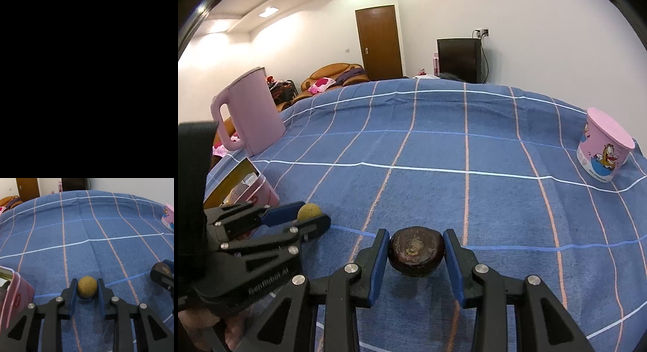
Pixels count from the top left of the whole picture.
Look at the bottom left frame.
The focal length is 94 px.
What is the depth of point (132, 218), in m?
0.259
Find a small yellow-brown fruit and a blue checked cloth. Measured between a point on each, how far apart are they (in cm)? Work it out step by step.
Small yellow-brown fruit: pixel (87, 289), depth ≈ 10.3 cm
Blue checked cloth: pixel (90, 230), depth ≈ 20.7 cm
Offset across the image ≈ 10.0 cm
Depth offset = 20.7 - 10.3 = 10.4 cm
Total distance = sqrt(offset across the image^2 + depth offset^2) = sqrt(10.0^2 + 10.4^2) = 14.4 cm
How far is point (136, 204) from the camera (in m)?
0.271
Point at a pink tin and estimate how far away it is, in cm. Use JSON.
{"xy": [18, 295], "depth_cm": 7.9}
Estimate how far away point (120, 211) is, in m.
0.269
